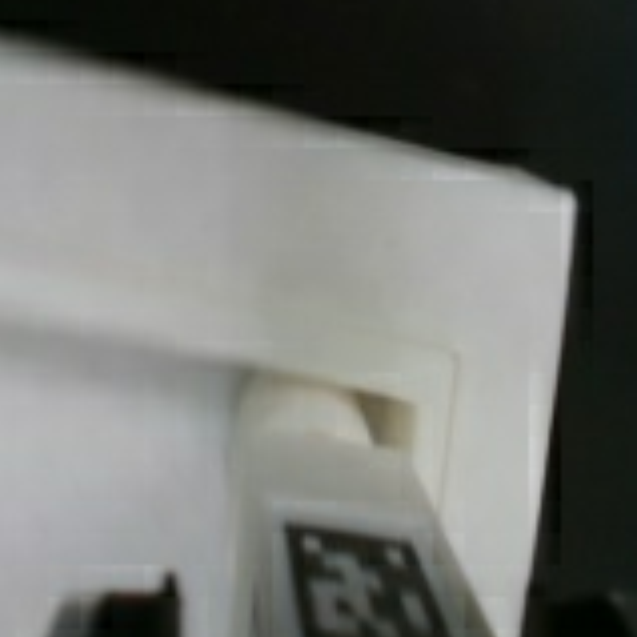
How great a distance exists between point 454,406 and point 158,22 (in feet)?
0.26

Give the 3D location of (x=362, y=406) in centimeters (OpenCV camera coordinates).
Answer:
(0.9, 1.0, 13.0)

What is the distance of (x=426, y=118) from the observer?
146 mm

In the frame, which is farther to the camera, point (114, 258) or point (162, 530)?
point (162, 530)

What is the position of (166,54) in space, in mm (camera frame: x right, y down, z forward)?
(-33, -33, 138)

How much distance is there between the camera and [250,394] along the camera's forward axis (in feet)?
0.46

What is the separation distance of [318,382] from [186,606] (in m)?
0.05

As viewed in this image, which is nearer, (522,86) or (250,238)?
(250,238)

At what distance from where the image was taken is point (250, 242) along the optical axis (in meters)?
0.12

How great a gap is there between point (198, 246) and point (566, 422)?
9.7 centimetres

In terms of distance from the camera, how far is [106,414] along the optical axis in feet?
0.47

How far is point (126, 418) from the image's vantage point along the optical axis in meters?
0.14

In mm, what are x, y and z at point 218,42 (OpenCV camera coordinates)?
(-22, -34, 139)

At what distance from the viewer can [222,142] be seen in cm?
11.4

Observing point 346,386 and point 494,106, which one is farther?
point 494,106

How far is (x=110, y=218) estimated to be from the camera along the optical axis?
0.373 ft

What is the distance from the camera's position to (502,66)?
14.6cm

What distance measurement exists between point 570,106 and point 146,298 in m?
0.10

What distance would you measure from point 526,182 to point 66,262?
8.7 cm

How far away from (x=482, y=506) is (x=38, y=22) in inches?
4.30

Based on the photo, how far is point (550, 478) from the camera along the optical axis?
16.1 cm
